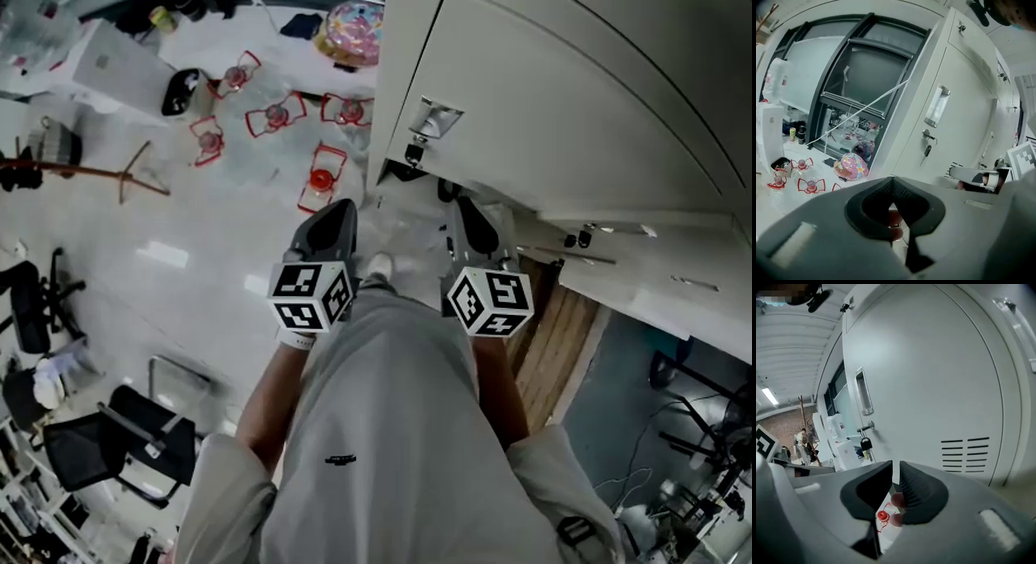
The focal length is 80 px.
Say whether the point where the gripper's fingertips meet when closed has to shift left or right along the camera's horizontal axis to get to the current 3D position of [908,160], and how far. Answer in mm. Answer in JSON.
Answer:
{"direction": "right", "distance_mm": 31}

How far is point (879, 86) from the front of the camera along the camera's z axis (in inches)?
33.79

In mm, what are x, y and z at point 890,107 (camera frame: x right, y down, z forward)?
(-55, -322, 777)

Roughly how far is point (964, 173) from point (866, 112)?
2.802 ft

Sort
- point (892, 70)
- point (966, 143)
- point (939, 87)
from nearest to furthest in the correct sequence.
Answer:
1. point (939, 87)
2. point (966, 143)
3. point (892, 70)

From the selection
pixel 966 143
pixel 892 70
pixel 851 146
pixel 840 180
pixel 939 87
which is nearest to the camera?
pixel 939 87

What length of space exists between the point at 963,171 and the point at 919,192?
0.404 ft

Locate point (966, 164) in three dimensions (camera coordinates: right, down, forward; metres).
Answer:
(0.253, 0.087, 0.240)

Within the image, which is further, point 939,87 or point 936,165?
point 936,165

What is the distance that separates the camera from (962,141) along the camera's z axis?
0.700 feet

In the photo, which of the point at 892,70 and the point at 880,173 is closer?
the point at 880,173

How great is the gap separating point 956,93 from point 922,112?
11.5 centimetres

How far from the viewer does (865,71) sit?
2.592ft

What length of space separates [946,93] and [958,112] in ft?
0.20

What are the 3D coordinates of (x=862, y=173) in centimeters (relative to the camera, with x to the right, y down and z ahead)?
(-31.3, 31.9, 70.7)

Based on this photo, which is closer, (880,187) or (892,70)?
(880,187)

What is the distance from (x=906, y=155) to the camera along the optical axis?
0.20 metres

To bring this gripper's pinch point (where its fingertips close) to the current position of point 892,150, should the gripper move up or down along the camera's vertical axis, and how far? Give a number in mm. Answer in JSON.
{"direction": "up", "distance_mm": 26}

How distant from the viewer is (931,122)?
187 millimetres

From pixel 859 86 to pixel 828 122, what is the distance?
101.2 cm

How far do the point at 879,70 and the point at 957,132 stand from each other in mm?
1053

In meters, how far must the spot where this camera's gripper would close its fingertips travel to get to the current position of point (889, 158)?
0.09

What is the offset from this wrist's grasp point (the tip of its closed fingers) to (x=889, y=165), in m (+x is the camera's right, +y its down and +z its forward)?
(-0.017, 0.013, 0.092)

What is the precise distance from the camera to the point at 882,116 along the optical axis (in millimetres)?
807

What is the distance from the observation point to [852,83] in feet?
2.77

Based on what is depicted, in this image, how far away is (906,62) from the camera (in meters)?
0.71

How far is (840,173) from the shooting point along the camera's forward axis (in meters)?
0.64
